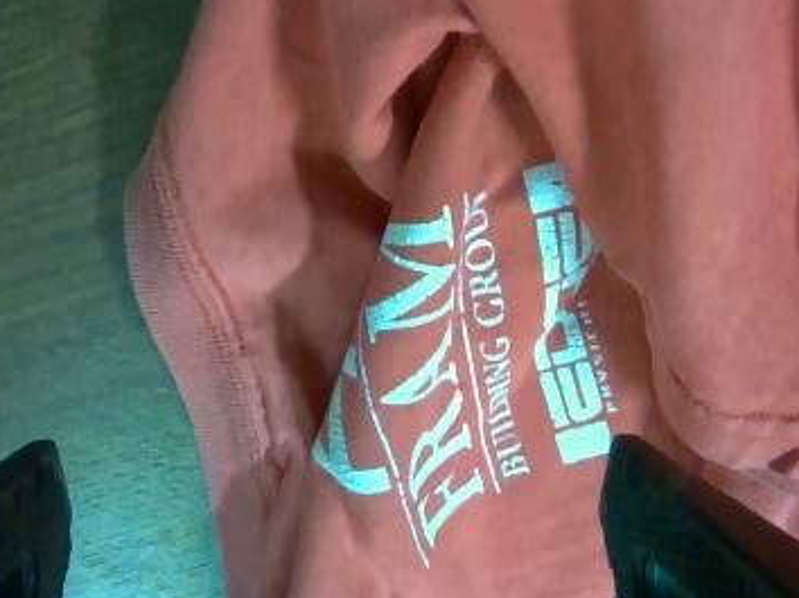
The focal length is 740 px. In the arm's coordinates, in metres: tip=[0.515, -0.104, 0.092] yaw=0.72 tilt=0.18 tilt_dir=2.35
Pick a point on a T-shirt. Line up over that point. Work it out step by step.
T-shirt: pixel (596, 179)
Spot straight below the gripper: (341, 254)
Offset right in the picture: about 0.051 m
Offset up in the picture: about 0.027 m
Picture right, in the arm's axes = (cos(yaw), sin(yaw)) = (cos(0.72), sin(0.72)) = (0.752, 0.659)
Picture up, in the arm's axes = (-sin(yaw), cos(yaw)) = (-0.659, 0.752)
Move = offset right * picture right + offset up * picture up = 0.051 * (0.752, 0.659) + 0.027 * (-0.659, 0.752) = (0.021, 0.054) m
New position = tip + move = (0.515, -0.104) + (0.021, 0.054) = (0.536, -0.050) m
Distance to move = sqrt(0.021^2 + 0.054^2) = 0.058 m
Already lined up (within 0.02 m)? 0.058 >= 0.02, so no
